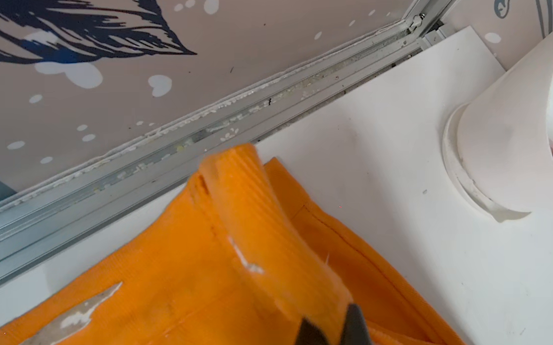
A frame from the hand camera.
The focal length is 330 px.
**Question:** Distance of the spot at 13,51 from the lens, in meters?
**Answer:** ~0.184 m

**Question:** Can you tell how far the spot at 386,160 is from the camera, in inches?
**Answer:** ~11.6 in

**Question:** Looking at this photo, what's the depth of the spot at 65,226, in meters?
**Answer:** ~0.274 m

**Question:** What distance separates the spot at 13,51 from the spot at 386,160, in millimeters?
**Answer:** ~257 mm

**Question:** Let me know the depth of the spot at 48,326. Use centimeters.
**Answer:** ~22.6 cm

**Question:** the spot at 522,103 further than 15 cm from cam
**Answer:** yes

